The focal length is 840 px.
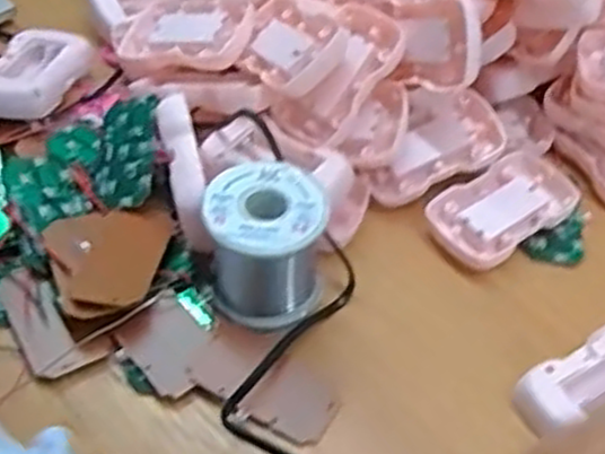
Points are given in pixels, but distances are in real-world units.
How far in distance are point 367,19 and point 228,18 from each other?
0.087m

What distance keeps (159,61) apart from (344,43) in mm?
128

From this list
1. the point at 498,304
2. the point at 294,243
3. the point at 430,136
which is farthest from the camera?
the point at 430,136

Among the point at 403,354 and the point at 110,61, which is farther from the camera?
the point at 110,61

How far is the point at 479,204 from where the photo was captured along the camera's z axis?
19.14 inches

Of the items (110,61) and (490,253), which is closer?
(490,253)

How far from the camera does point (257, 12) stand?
1.765 ft

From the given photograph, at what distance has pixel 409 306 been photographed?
458 mm

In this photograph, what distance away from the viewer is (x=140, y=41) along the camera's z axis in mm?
545

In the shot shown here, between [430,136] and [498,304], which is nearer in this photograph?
[498,304]

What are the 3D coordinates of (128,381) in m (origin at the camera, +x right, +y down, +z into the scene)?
(-0.085, 0.076, 0.424)

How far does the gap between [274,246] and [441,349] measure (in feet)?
0.353

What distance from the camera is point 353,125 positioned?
0.499m

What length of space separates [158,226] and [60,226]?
0.177 ft

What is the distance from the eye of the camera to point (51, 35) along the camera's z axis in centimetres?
55.6

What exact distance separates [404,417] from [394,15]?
24.0 centimetres

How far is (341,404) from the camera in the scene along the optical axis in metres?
0.416

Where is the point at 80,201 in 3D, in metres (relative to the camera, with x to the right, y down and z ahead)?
(-0.125, -0.015, 0.485)

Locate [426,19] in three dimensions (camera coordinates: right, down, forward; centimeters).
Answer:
(7.4, -12.3, 48.7)

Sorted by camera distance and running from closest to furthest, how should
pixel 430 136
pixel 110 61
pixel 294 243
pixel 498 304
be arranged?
pixel 294 243 → pixel 498 304 → pixel 430 136 → pixel 110 61

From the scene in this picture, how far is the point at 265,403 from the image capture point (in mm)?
413

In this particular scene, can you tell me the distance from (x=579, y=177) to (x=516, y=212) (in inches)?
2.81

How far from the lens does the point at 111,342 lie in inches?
16.84
